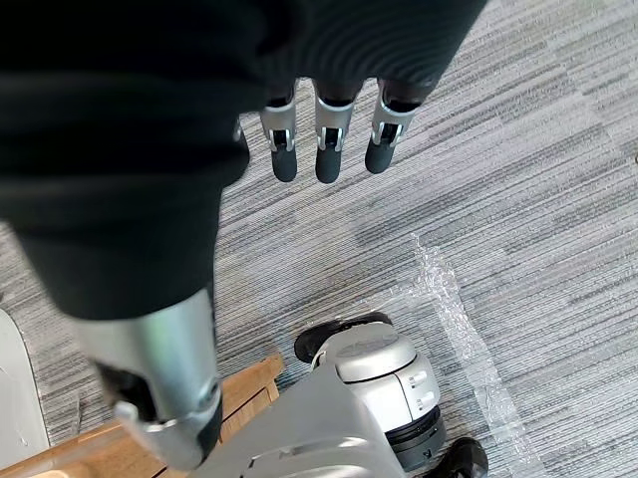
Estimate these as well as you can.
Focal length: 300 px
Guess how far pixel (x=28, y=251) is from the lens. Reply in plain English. Relative to the camera, pixel (x=28, y=251) sits at a depth of 7.7cm.
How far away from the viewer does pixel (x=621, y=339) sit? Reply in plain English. Pixel (x=621, y=339) lies at roughly 52.5cm from the camera.
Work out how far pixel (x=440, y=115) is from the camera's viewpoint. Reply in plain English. The camera is separated from pixel (x=440, y=115) by 62.3cm.
